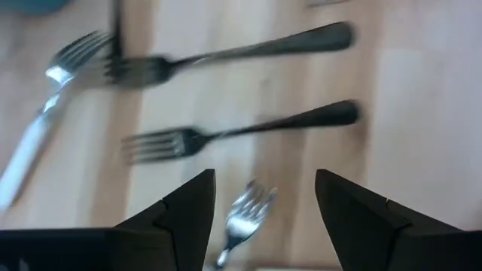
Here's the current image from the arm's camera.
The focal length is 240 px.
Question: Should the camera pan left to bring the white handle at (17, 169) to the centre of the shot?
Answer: Yes

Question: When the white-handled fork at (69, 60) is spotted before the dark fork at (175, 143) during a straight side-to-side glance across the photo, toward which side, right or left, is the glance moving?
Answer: Right

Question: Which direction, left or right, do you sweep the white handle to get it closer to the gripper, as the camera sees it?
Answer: Right

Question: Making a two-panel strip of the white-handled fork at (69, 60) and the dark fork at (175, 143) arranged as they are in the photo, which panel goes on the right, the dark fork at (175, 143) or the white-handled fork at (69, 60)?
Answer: The dark fork

